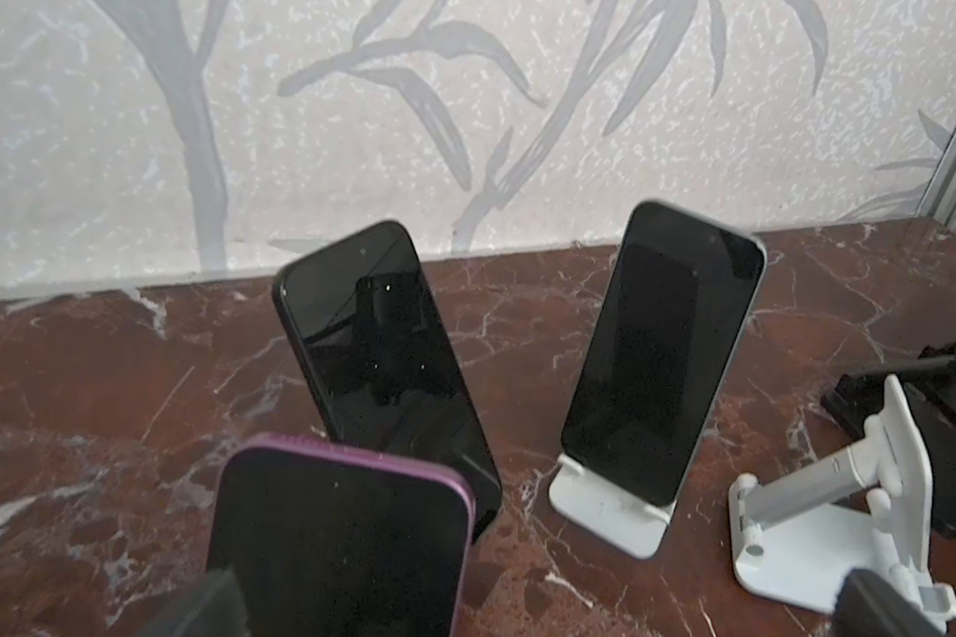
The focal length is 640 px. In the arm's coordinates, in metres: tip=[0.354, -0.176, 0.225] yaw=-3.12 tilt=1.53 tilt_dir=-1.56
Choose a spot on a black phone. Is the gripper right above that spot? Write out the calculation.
Black phone: pixel (380, 368)
Spot straight below the gripper: below the picture
Offset right in the picture ≈ -0.055 m
Offset up in the picture ≈ 0.158 m
Picture right, in the arm's axes = (cos(yaw), sin(yaw)) = (cos(-3.12), sin(-3.12)) = (-1.000, -0.022)
Picture up, in the arm's axes = (-sin(yaw), cos(yaw)) = (0.022, -1.000)
Move = offset right × picture right + offset up × picture up = -0.055 × (-1.000, -0.022) + 0.158 × (0.022, -1.000) = (0.058, -0.157) m
Goal = tip + move = (0.354, -0.176) + (0.058, -0.157) = (0.412, -0.333) m
Length of the move = √(0.058² + (-0.157)²) = 0.167 m
Lined up (within 0.02 m)? 0.167 ≥ 0.02, so no
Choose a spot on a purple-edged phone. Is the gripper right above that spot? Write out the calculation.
Purple-edged phone: pixel (341, 615)
Spot straight below the gripper: below the picture
Offset right in the picture ≈ -0.042 m
Offset up in the picture ≈ 0.048 m
Picture right, in the arm's axes = (cos(yaw), sin(yaw)) = (cos(-3.12), sin(-3.12)) = (-1.000, -0.022)
Picture up, in the arm's axes = (-sin(yaw), cos(yaw)) = (0.022, -1.000)
Move = offset right × picture right + offset up × picture up = -0.042 × (-1.000, -0.022) + 0.048 × (0.022, -1.000) = (0.043, -0.047) m
Goal = tip + move = (0.354, -0.176) + (0.043, -0.047) = (0.397, -0.223) m
Length of the move = √(0.043² + (-0.047)²) = 0.064 m
Lined up (within 0.02 m)? 0.064 ≥ 0.02, so no
